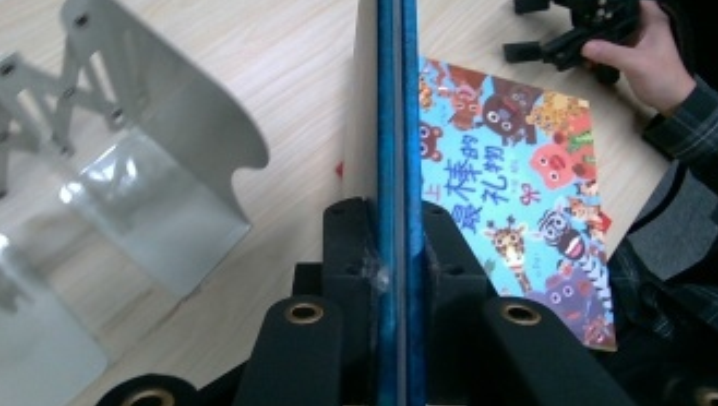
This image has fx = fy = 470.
1. Is a metal expanding book rack visible? True or false?
True
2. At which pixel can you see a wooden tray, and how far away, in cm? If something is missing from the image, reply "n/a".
n/a
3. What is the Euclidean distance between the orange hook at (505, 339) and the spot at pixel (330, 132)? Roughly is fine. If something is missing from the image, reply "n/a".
n/a
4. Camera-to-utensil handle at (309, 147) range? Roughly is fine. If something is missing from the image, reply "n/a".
n/a
